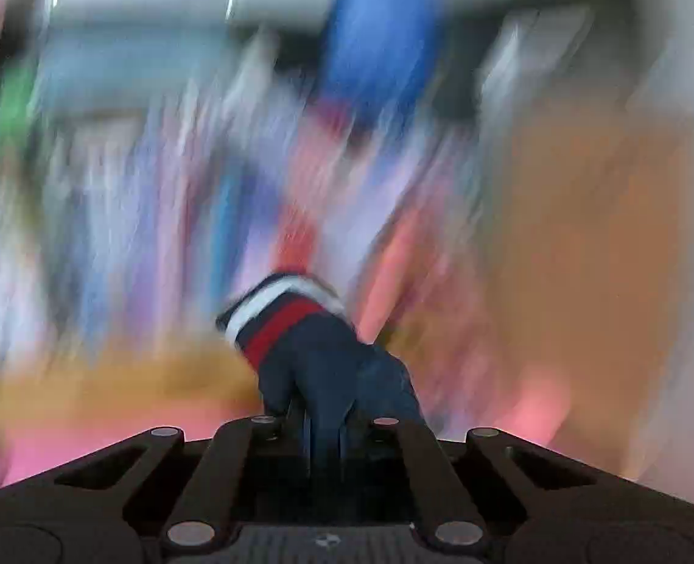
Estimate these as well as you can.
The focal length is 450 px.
Is the surface at (538, 122) farther from the camera than the surface at (484, 89)? (yes/no)
no
closer one? the surface at (677, 471) / the surface at (111, 165)
The surface at (677, 471) is the nearer one.
how far between the surface at (165, 461) and the surface at (484, 89)
(in cm)
I get 47.6 centimeters.
How much distance separates the camera from the surface at (639, 367) (cm)?
It's 28.3 centimeters away.
Report the point-to-point distance between the surface at (639, 367) and the surface at (157, 226). (in cm)
Around 42.5 centimeters.
Check whether the distance from the camera to the surface at (165, 461) is below 4 centimeters. (yes/no)
no
